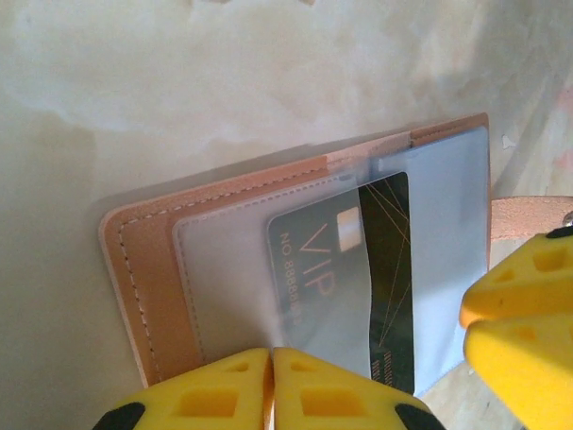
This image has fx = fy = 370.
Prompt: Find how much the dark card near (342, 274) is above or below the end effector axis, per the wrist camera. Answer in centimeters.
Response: up by 1.2

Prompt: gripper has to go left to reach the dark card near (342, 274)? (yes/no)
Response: no

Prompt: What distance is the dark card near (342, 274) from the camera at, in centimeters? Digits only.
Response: 10.9

